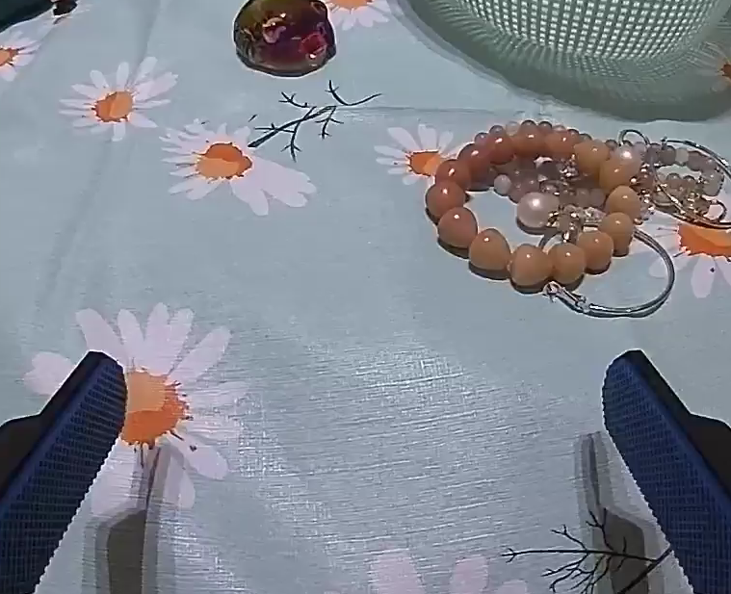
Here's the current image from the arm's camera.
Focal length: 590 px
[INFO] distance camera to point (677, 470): 83 millimetres
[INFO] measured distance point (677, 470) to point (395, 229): 117 millimetres
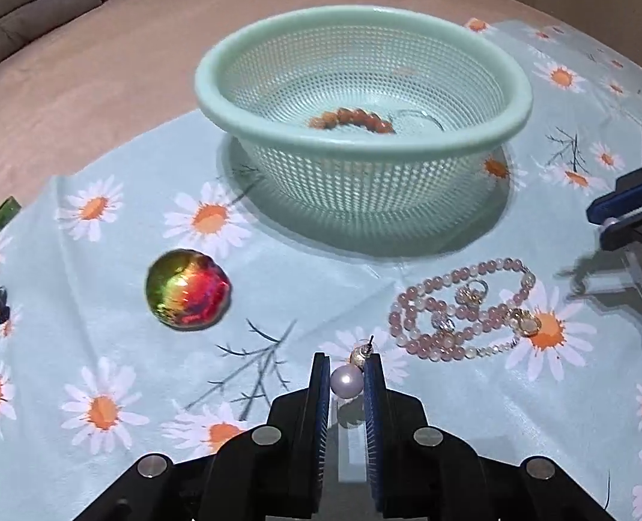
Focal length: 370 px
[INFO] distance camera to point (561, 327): 172 millimetres
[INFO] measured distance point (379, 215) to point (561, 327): 127 millimetres
